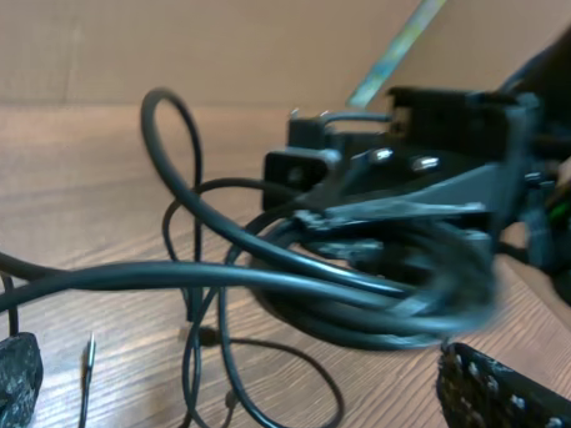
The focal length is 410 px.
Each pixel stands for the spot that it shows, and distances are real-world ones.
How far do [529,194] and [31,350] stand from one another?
223 mm

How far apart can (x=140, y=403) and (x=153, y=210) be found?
0.240 m

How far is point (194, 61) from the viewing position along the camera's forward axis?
0.647m

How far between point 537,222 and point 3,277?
0.418 metres

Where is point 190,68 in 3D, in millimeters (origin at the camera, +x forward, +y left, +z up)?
(653, 157, 240)

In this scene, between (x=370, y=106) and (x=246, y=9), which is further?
(x=370, y=106)

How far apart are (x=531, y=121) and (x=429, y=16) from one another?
867mm

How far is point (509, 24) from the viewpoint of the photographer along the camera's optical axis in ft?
2.673

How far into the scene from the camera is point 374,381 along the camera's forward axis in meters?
0.519

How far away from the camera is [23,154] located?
0.472 m

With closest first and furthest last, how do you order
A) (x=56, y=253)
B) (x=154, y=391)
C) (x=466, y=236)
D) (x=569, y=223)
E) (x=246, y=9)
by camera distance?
(x=466, y=236) → (x=569, y=223) → (x=154, y=391) → (x=56, y=253) → (x=246, y=9)

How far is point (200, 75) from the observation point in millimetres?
677

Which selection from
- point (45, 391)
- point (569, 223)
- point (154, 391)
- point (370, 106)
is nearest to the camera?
point (569, 223)

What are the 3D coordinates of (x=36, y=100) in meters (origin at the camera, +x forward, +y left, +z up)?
(0.536, 0.349, 0.160)

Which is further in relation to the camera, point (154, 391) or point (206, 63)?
point (206, 63)

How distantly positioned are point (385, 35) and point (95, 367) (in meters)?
0.846

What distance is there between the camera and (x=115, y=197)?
499 mm

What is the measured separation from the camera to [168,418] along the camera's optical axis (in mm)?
369

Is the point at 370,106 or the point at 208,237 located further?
the point at 370,106

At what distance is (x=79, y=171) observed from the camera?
49.8 cm

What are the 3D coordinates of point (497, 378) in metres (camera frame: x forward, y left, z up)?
(0.080, -0.040, -0.031)

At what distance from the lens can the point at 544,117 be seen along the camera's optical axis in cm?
22.2

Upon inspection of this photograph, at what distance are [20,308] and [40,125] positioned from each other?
271 mm
